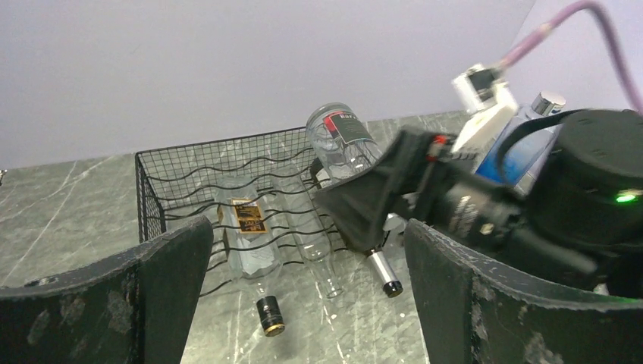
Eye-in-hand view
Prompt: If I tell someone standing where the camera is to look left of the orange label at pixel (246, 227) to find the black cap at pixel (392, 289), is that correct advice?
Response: no

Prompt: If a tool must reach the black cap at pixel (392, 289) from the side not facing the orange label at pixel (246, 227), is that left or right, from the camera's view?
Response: right

